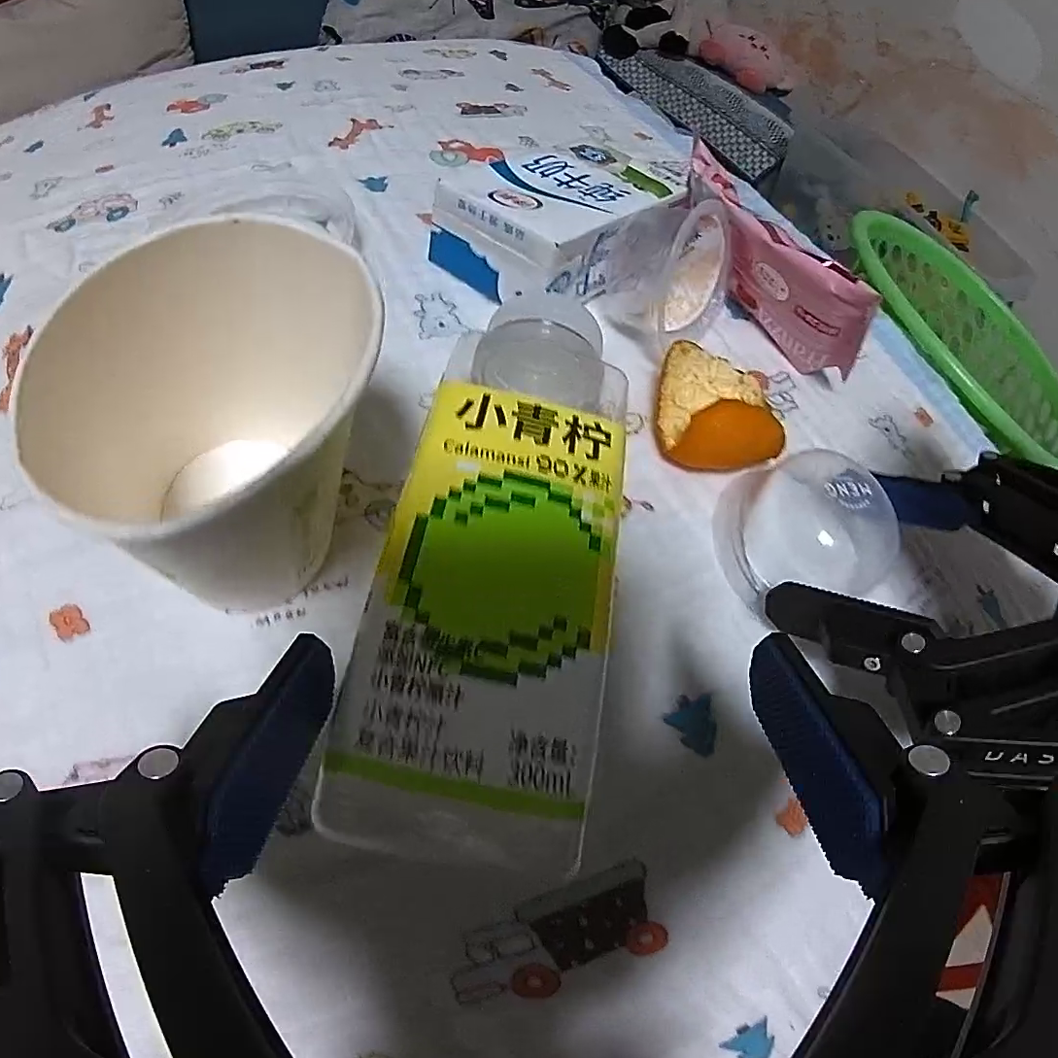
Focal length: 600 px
<question>To pan the camera from the paper cup toward the bottle seen at x=471, y=695, which way should it turn, left or right? Return JSON.</question>
<answer>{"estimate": "right"}</answer>
<question>Two claims: the paper cup is to the left of the bottle seen at x=471, y=695, or the paper cup is to the right of the bottle seen at x=471, y=695, from the camera's view. Which direction appears in the false claim: right or left? Return JSON.</question>
<answer>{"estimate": "right"}</answer>
